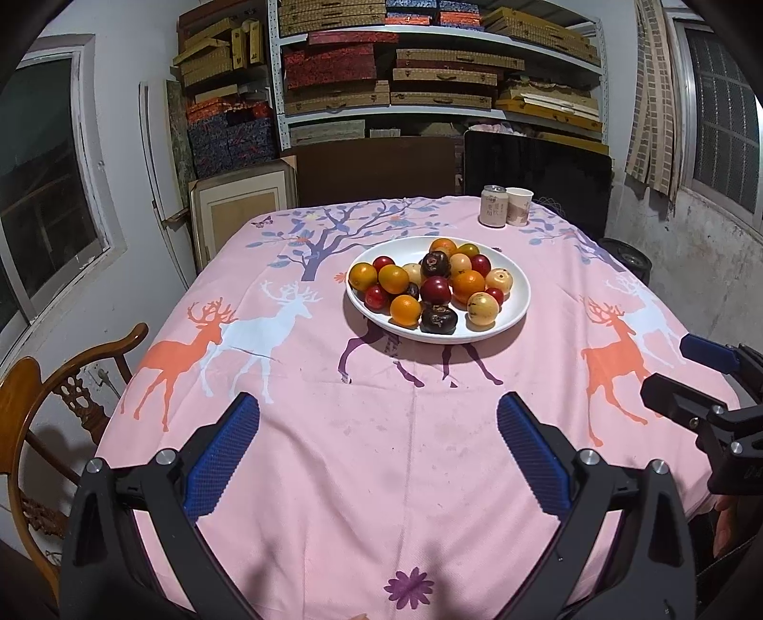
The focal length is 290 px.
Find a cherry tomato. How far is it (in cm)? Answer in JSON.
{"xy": [393, 278], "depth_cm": 35.7}
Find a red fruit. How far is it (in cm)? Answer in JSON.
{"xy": [435, 291], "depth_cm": 36.0}
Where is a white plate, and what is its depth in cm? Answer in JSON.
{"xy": [404, 250], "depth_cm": 48.7}
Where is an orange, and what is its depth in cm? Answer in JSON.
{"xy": [470, 283], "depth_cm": 36.3}
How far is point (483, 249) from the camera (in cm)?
46.0
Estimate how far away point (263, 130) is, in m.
1.292
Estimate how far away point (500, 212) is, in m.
0.600
